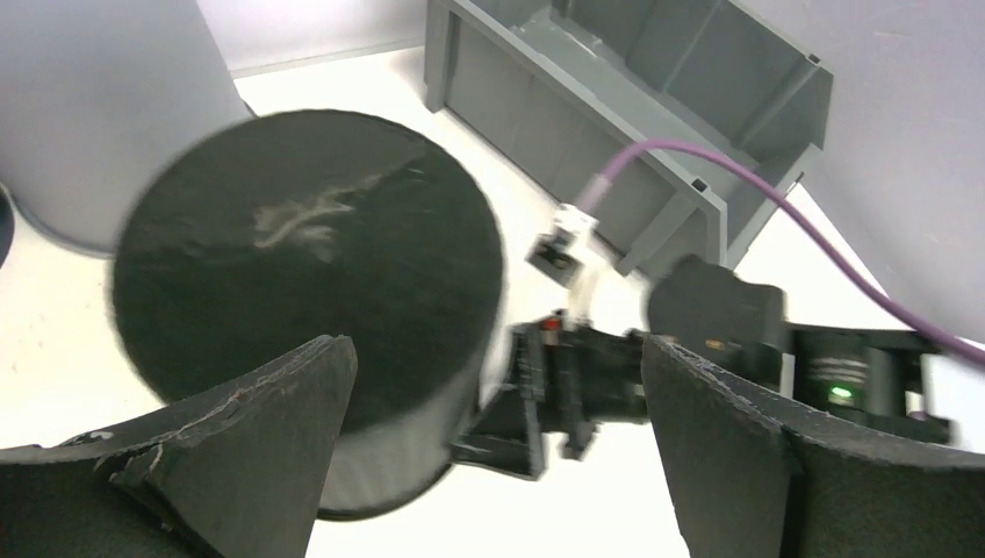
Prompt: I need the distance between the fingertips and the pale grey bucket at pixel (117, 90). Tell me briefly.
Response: Close to 36.9 centimeters.

